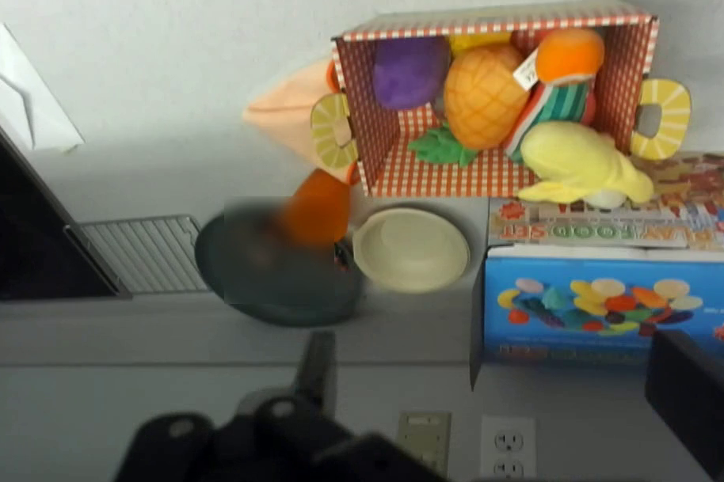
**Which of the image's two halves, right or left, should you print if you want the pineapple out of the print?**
left

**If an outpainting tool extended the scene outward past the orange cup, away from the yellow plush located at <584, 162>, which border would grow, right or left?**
left

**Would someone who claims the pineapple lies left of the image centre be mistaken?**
yes

